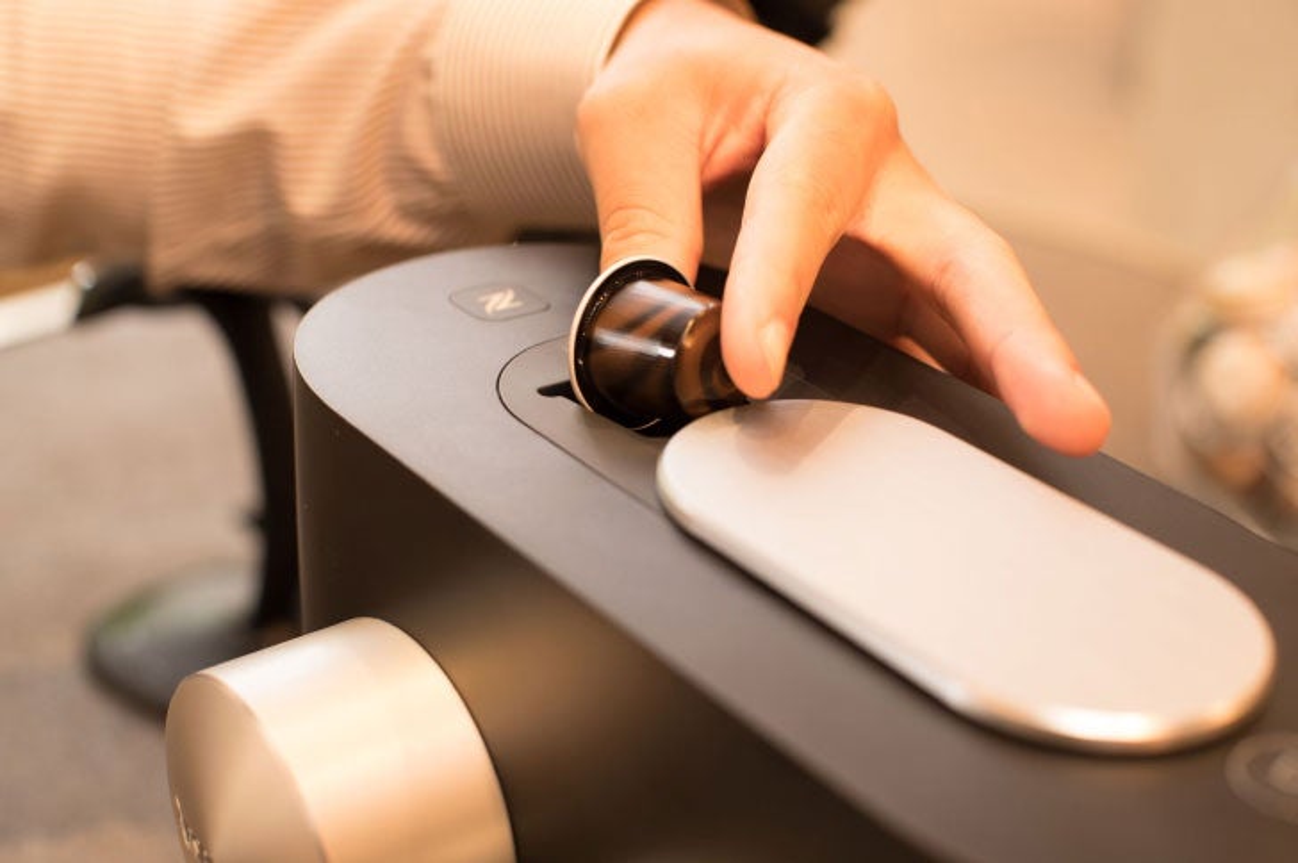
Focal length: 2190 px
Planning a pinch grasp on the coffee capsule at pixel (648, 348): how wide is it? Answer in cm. Width-wise, the coffee capsule at pixel (648, 348) comes in at 3.3cm.
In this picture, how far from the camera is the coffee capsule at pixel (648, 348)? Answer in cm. Relative to the camera, the coffee capsule at pixel (648, 348) sits at a depth of 42.1cm.
